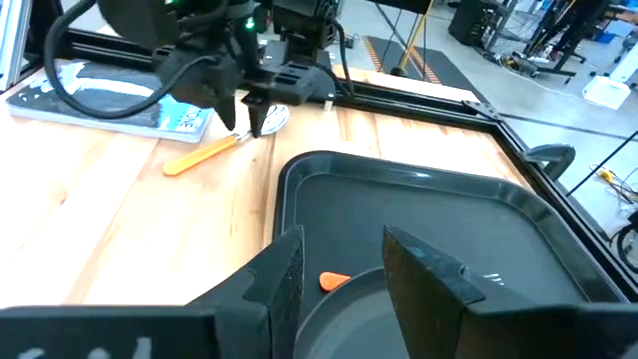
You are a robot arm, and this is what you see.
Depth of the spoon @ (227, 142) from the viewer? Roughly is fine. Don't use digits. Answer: forty centimetres
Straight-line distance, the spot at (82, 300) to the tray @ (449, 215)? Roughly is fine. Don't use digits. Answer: thirty-seven centimetres
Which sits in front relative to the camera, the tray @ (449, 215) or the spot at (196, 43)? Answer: the spot at (196, 43)
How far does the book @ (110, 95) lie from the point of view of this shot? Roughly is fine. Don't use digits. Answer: forty-two centimetres
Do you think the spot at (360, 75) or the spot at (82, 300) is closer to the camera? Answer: the spot at (82, 300)
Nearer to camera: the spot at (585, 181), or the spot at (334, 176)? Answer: the spot at (334, 176)
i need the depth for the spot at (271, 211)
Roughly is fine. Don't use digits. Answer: thirty-four centimetres
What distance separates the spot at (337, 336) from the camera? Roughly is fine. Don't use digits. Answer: twenty-five centimetres
